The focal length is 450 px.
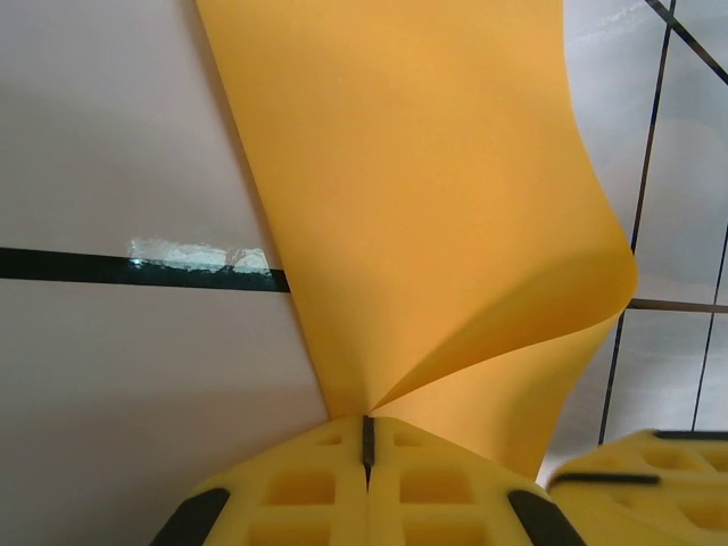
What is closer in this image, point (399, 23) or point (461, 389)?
point (399, 23)

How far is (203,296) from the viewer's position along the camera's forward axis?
0.073m

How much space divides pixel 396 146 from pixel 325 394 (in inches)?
2.06

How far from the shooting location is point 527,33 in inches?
4.36

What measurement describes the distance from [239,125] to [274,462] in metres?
0.054

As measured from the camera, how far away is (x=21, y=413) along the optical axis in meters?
0.060

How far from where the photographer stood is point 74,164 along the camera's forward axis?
6.1 cm

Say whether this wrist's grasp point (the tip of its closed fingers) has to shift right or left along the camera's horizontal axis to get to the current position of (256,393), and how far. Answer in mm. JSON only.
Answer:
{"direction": "left", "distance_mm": 20}

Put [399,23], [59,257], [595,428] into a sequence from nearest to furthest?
[59,257] → [399,23] → [595,428]

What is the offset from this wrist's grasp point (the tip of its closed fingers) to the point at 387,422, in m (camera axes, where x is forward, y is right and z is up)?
(-0.007, 0.003, 0.006)

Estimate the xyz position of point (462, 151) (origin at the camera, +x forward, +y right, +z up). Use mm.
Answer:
(103, 23, 28)

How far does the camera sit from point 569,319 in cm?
13.9

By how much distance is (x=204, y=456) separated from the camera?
7.6 centimetres

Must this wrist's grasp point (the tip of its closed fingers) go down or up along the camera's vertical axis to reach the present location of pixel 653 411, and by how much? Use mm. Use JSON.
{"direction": "down", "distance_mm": 24}

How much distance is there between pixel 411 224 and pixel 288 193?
3.0cm

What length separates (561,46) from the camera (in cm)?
12.0

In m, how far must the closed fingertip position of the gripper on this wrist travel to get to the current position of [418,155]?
0.061

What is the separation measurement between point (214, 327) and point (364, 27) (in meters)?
0.061

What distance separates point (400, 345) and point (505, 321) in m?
0.037

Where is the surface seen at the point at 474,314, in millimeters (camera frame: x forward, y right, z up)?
(113, 28, -10)

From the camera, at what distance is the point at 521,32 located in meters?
0.109

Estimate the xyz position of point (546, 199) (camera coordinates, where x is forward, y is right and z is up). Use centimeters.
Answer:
(12.4, 5.1, 2.1)

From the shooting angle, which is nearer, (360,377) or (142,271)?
(142,271)

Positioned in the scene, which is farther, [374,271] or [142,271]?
[374,271]

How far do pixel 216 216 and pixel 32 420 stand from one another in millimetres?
38

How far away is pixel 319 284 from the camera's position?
0.281 ft

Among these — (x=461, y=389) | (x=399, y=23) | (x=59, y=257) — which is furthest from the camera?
(x=461, y=389)
